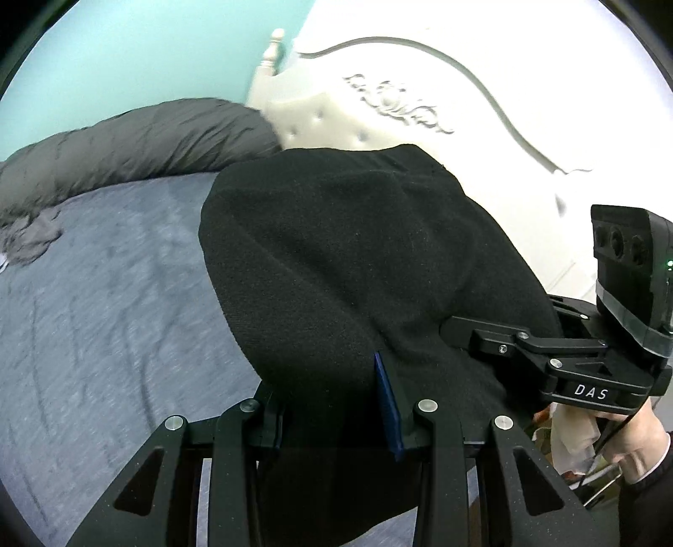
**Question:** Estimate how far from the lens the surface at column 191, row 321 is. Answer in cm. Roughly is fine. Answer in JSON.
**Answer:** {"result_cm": 42}

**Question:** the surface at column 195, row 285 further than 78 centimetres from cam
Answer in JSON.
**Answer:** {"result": false}

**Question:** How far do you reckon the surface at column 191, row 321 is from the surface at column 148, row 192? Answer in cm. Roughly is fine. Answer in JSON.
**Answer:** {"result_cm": 49}

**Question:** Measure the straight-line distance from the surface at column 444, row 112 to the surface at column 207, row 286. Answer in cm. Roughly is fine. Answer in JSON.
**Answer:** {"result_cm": 67}

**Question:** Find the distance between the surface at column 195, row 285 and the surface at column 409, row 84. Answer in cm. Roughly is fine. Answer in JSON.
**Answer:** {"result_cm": 71}

